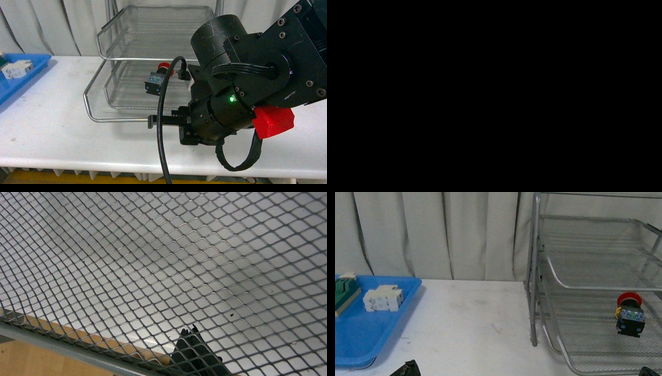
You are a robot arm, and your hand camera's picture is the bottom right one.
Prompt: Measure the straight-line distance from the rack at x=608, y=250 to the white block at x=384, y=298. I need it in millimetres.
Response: 550

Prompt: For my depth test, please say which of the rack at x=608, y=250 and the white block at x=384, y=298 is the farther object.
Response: rack

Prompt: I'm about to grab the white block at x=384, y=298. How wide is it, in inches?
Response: 3.3

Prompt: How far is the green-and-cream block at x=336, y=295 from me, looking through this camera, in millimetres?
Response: 606

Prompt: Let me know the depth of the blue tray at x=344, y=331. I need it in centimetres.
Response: 54.0

